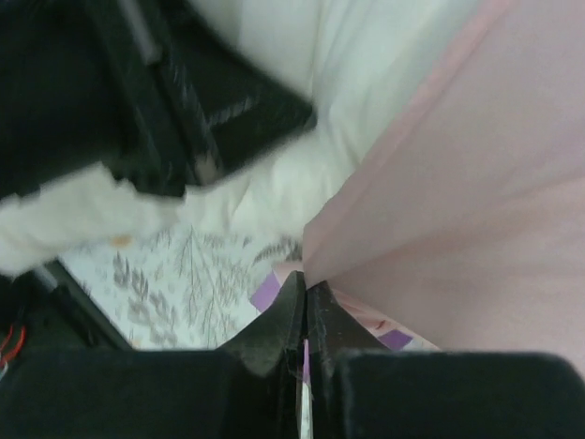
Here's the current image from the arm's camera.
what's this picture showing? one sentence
It's a blurry close-up of a dark gripper at the edge of a pale pink sheet, with white material and a black angular object behind it.
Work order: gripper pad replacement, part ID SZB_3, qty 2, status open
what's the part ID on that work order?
The part ID is SZB_3.
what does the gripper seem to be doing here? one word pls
Grasping
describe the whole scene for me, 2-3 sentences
Dark gripper fingers at the bottom of the frame meet at the edge of a pale pink sheet of material, with a few purple bits near the fingertips. Behind it there's rumpled white material and a pale surface with dark speckles, and a black angular object comes in from the upper left. The image is quite blurry.
How far is the point seen at [282, 188] from the end of the gripper fingers? Roughly is fine. Reply in plain English.
approx 9 cm
